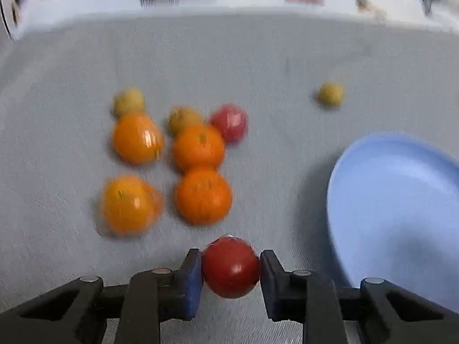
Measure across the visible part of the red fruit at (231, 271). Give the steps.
Real span ≈ 2.8 cm
Opposite edges: (231, 236), (231, 298)
Apparent span = 298 − 236 = 62 px
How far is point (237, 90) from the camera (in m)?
0.32
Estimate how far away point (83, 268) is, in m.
0.18
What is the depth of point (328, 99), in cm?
32.6
